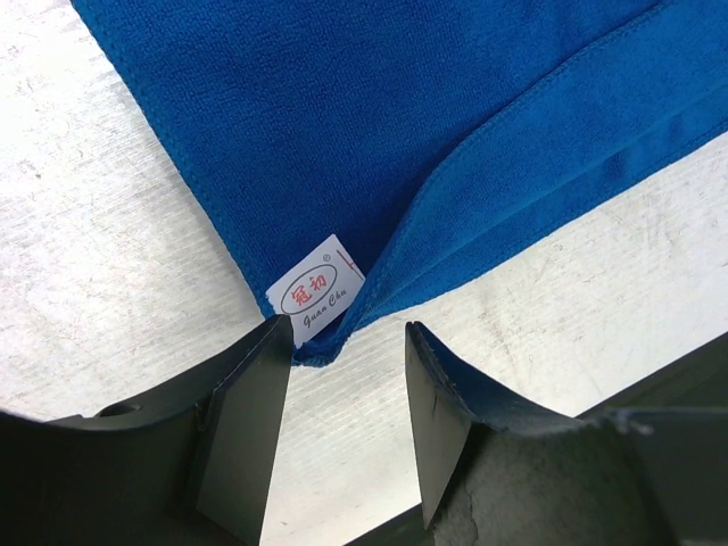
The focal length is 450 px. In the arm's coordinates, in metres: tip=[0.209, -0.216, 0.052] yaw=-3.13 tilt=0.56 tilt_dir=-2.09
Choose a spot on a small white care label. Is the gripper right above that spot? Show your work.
Small white care label: at (320, 289)
Spot straight below the gripper: (346, 329)
Offset right in the picture ≈ -0.005 m
Offset up in the picture ≈ 0.006 m
Picture right, in the arm's axes = (cos(yaw), sin(yaw)) = (cos(-3.13), sin(-3.13)) = (-1.000, -0.012)
Picture up, in the arm's axes = (-sin(yaw), cos(yaw)) = (0.012, -1.000)
Move = offset right × picture right + offset up × picture up = -0.005 × (-1.000, -0.012) + 0.006 × (0.012, -1.000) = (0.005, -0.006) m
Target = tip + move = (0.209, -0.216) + (0.005, -0.006) = (0.214, -0.222) m
Length of the move = √(0.005² + (-0.006)²) = 0.008 m
Lined up (within 0.02 m)? 0.008 < 0.02, so yes
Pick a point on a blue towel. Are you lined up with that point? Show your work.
Blue towel: at (433, 133)
Spot straight below the gripper: (346, 329)
Offset right in the picture ≈ 0.041 m
Offset up in the picture ≈ 0.059 m
Picture right, in the arm's axes = (cos(yaw), sin(yaw)) = (cos(-3.13), sin(-3.13)) = (-1.000, -0.012)
Picture up, in the arm's axes = (-sin(yaw), cos(yaw)) = (0.012, -1.000)
Move = offset right × picture right + offset up × picture up = 0.041 × (-1.000, -0.012) + 0.059 × (0.012, -1.000) = (-0.040, -0.059) m
Target = tip + move = (0.209, -0.216) + (-0.040, -0.059) = (0.169, -0.275) m
Length of the move = √((-0.040)² + (-0.059)²) = 0.071 m
Lined up (within 0.02 m)? 0.071 ≥ 0.02, so no
